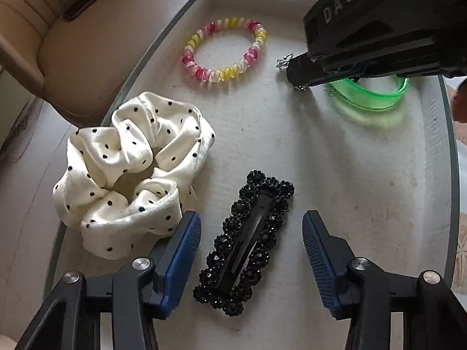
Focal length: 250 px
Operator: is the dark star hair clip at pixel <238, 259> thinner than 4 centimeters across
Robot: Yes
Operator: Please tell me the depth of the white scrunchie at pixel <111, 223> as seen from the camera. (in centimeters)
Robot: Close to 9 centimeters.
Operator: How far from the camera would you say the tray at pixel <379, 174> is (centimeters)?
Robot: Depth: 14 centimeters.
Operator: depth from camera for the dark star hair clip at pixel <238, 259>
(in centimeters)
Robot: I'd estimate 12 centimeters.
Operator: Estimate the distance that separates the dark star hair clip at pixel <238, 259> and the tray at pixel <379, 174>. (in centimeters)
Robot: I get 10 centimeters.
